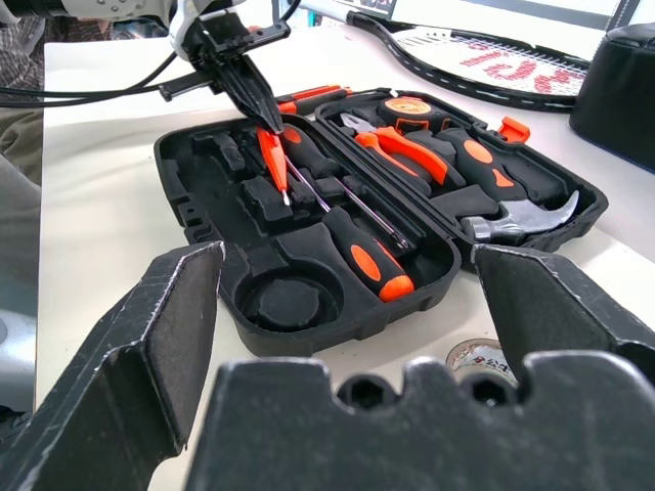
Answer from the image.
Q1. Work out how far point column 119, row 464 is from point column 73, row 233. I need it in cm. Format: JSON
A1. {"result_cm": 26.5}

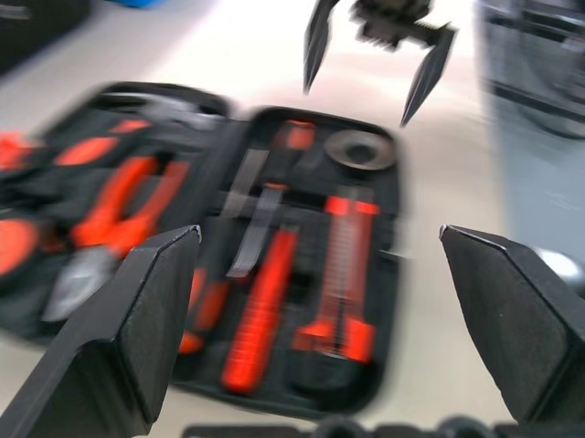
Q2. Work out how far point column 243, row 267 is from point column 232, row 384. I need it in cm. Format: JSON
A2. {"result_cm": 7.4}

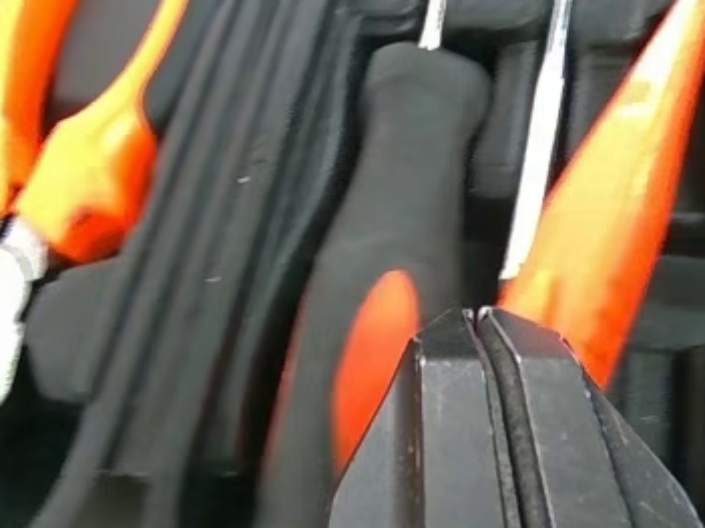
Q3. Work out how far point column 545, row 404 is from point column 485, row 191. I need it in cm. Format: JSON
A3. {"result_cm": 6.9}

